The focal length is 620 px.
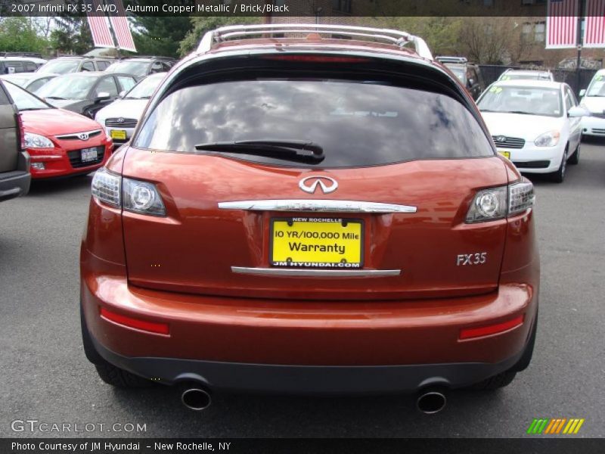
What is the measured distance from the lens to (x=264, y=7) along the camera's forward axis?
29203 millimetres

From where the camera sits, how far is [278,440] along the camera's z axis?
2941 millimetres

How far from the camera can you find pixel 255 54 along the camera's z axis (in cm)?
278

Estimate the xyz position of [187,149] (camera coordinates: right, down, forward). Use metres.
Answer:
(-0.49, -0.33, 2.62)

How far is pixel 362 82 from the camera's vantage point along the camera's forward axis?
278cm

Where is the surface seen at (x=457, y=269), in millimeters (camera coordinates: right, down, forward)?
(627, 173, 2494)

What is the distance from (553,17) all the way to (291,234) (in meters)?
28.4

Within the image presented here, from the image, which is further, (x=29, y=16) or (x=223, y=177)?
(x=29, y=16)

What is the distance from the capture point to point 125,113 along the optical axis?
11500 mm

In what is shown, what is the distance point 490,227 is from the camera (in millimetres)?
2537

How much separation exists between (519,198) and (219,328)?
139 cm

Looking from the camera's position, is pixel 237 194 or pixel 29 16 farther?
pixel 29 16

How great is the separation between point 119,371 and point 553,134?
889cm

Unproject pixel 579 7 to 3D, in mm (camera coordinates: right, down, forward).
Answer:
(12209, -9644, 27109)

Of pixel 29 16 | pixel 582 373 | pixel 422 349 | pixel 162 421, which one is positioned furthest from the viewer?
pixel 29 16

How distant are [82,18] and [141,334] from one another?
58.8m

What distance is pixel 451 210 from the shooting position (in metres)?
2.47

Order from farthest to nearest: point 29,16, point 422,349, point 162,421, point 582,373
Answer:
1. point 29,16
2. point 582,373
3. point 162,421
4. point 422,349

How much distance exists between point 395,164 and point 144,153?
1.07 meters

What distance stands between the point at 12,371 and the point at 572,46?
28.0 m

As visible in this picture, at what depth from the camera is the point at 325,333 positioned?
7.80ft

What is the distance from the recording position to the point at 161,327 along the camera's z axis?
2.43 meters

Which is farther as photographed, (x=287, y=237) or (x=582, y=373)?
(x=582, y=373)
